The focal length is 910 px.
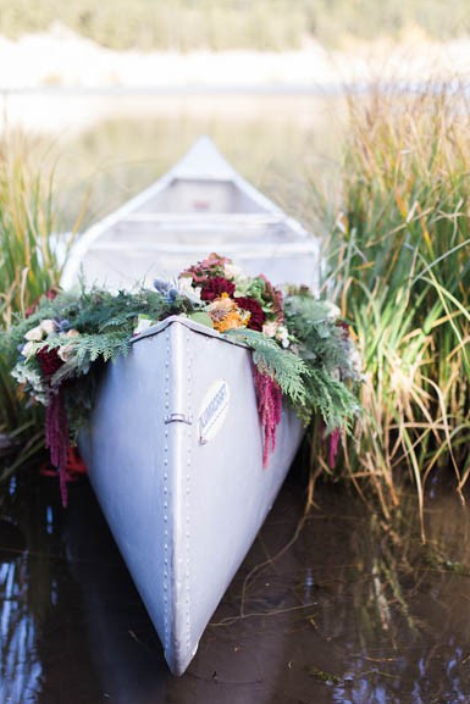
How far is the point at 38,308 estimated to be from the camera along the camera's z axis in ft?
12.2

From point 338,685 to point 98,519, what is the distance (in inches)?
63.5

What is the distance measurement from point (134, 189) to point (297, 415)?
432 cm

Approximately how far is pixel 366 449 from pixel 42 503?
1.57m

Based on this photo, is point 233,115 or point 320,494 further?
point 233,115

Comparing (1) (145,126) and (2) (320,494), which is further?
(1) (145,126)

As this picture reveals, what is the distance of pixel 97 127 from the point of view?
35561 mm

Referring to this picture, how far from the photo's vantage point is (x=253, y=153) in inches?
923

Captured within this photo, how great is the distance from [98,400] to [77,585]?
0.81 m

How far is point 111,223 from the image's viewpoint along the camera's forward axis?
6224 mm

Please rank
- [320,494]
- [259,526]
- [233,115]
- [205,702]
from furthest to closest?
[233,115] > [320,494] > [259,526] > [205,702]

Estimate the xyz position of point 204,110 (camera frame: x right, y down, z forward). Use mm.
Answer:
(-1723, -13446, 51311)

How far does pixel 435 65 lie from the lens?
4.63 m

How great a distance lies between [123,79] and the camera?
7541cm

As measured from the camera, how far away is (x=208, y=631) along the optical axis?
3156mm

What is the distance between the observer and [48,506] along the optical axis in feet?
13.9

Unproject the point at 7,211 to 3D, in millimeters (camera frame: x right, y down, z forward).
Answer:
(-1185, -732, 4734)

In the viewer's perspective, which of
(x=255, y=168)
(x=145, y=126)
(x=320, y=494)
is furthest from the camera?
(x=145, y=126)

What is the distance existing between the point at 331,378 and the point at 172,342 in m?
1.10

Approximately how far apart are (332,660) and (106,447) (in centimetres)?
106

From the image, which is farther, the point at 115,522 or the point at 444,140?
the point at 444,140

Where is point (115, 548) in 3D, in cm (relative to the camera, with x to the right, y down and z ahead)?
(-51, 84, 386)

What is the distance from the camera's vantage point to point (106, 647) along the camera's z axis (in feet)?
10.1
